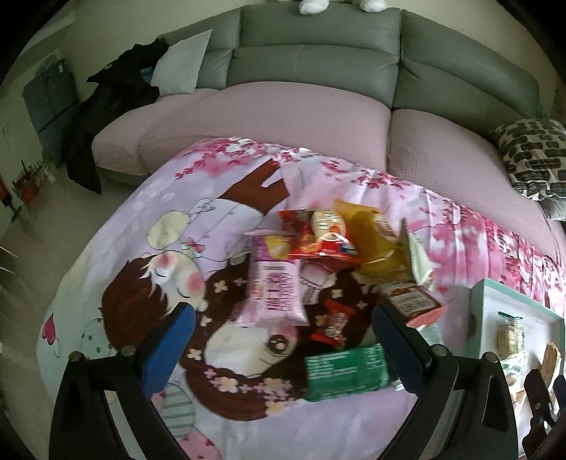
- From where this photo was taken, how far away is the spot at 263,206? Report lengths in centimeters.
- It's roughly 27.3cm from the lens.
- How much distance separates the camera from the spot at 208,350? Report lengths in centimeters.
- The camera is 18.1cm from the spot at 208,350.
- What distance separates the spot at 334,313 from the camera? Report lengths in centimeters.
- Depth: 18.5cm.
